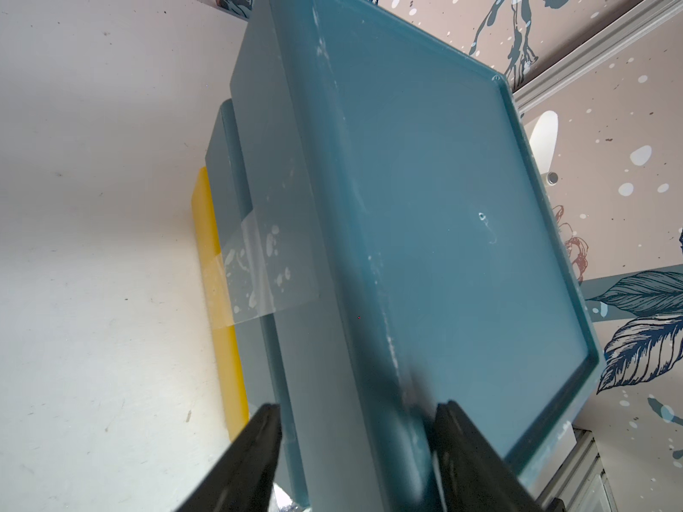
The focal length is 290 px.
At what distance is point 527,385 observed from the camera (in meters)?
0.13

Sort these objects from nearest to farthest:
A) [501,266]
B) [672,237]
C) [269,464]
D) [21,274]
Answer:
[269,464] → [501,266] → [21,274] → [672,237]

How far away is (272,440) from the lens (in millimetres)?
88

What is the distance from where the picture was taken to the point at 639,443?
557 mm

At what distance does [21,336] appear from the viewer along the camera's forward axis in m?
0.21

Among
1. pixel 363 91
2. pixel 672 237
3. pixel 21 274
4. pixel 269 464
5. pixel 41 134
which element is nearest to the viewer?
pixel 269 464

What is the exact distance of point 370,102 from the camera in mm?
121

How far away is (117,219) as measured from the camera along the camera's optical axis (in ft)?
0.84

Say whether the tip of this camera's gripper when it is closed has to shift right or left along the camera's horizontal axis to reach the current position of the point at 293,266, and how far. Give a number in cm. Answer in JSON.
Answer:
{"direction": "left", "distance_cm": 2.5}

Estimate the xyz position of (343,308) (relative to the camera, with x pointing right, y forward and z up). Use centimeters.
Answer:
(0.1, 9.0, -1.5)

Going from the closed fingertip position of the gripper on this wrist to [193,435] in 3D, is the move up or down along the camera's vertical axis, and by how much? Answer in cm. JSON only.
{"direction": "down", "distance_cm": 8.9}

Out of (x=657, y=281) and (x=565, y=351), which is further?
(x=657, y=281)

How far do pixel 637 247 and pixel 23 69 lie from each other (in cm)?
90.9

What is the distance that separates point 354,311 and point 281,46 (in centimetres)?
9.9

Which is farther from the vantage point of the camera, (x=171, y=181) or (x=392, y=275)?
(x=171, y=181)

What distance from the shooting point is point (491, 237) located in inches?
5.87

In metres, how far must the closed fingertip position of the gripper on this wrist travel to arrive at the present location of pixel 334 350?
0.02

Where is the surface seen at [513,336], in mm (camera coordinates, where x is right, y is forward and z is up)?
(85, 138, -37)

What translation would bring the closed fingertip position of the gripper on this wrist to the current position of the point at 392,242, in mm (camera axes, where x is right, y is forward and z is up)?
(13, 10, 53)

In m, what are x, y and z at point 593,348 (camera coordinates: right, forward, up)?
(0.166, 0.179, -0.057)

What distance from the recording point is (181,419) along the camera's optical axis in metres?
0.24

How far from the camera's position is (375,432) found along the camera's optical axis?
0.08m

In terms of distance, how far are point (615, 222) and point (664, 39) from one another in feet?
1.05

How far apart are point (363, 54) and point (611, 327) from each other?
76.2 cm

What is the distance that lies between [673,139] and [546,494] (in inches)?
25.21

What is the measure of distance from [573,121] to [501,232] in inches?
26.79

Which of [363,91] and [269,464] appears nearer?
[269,464]
